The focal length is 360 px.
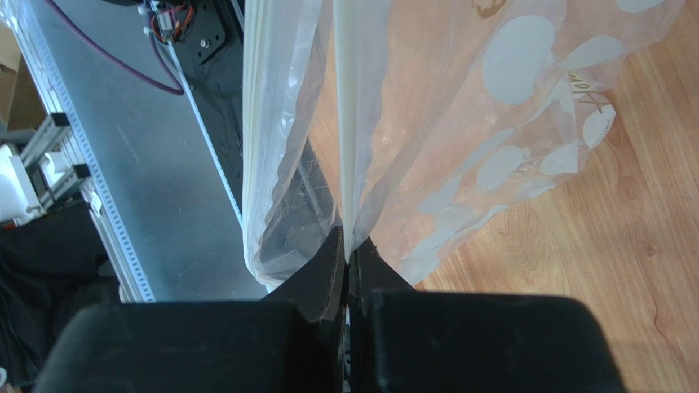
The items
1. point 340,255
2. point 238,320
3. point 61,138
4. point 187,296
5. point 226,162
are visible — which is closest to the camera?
point 238,320

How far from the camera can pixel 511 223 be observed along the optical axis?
12.63 inches

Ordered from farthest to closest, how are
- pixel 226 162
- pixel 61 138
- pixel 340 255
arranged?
pixel 61 138 > pixel 226 162 > pixel 340 255

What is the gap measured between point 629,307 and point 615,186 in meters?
0.099

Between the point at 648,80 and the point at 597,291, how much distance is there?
6.53 inches

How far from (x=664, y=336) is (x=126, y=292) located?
35.00 inches

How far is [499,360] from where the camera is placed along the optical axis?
0.031m

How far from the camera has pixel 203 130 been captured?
0.507m

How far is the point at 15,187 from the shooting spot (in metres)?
0.844

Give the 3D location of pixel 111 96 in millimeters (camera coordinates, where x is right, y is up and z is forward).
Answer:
(-413, 174, 621)

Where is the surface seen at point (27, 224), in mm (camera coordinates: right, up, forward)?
(-739, -65, 822)

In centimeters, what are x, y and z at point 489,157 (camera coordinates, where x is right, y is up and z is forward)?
(11.7, 3.3, 30.4)

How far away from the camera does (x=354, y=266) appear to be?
101 mm

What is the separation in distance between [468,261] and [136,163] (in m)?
0.577

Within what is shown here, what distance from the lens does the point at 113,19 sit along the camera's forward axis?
562 millimetres

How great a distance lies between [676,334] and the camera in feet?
0.907

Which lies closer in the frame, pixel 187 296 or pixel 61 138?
pixel 187 296

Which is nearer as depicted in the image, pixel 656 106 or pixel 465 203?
pixel 656 106

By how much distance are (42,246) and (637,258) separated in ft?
3.584

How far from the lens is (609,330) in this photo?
0.300 meters

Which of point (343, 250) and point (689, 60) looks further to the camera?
point (689, 60)

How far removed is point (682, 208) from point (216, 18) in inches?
19.31

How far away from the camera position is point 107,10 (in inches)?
22.20
